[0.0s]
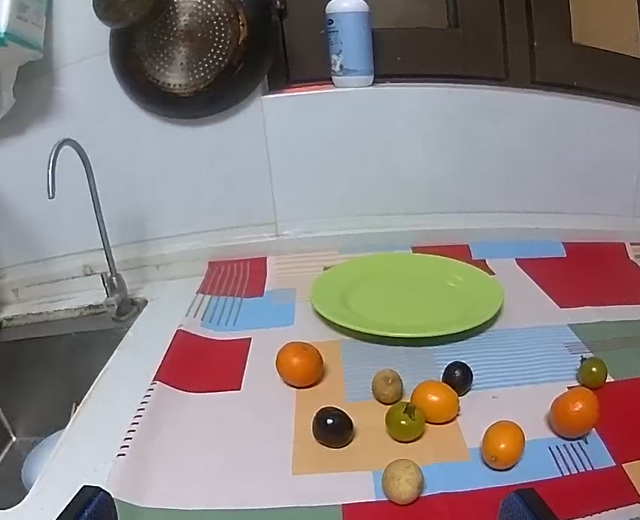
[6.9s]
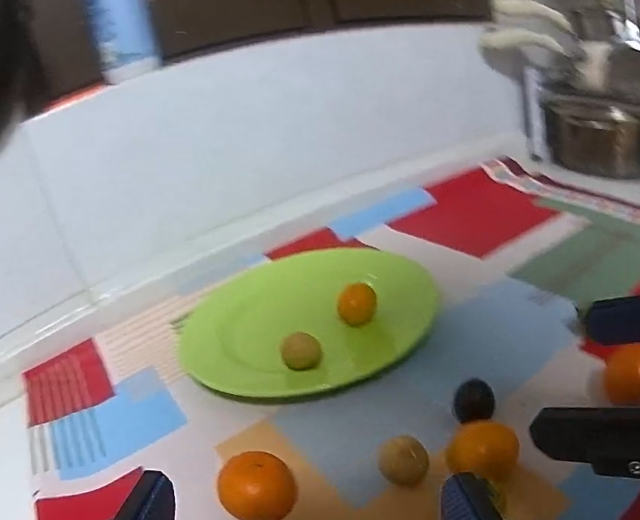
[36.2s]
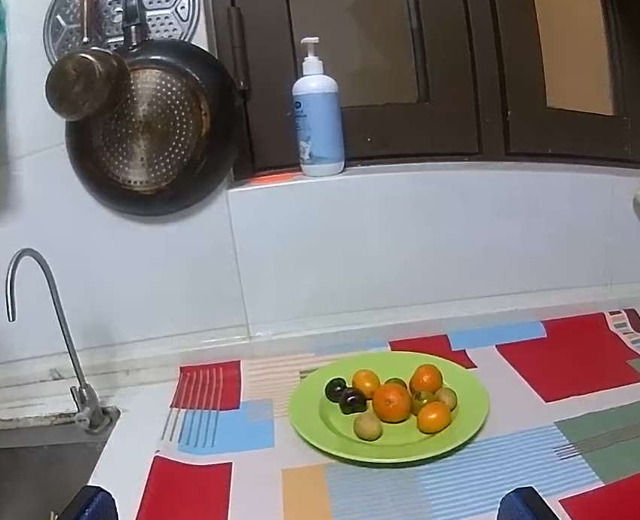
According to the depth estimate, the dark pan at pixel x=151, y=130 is 50 cm from the camera.
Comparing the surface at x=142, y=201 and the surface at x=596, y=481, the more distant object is the surface at x=142, y=201.
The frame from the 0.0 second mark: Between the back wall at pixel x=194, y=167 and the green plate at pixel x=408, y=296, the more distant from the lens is the back wall.
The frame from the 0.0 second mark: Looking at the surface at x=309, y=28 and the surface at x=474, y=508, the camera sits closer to the surface at x=474, y=508.
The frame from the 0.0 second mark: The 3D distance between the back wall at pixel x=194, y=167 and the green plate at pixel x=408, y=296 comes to 34 cm.
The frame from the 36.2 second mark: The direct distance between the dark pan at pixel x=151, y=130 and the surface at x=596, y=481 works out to 59 cm.
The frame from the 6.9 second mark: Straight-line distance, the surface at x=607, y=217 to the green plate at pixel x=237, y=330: 45 cm.
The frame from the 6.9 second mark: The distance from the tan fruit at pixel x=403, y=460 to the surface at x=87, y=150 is 39 cm.
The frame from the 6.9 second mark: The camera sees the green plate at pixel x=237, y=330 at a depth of 39 cm.
